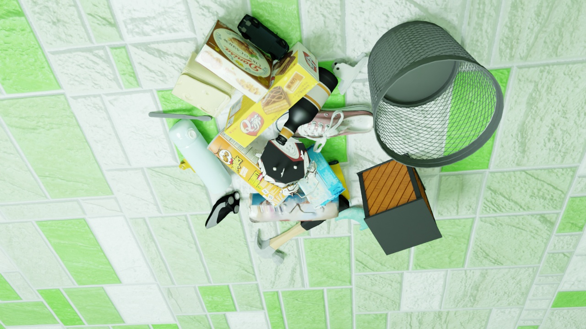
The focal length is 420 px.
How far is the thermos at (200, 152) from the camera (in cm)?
103.1
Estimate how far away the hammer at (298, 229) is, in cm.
119.1
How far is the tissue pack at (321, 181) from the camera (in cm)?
101.8
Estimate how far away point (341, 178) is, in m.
1.102
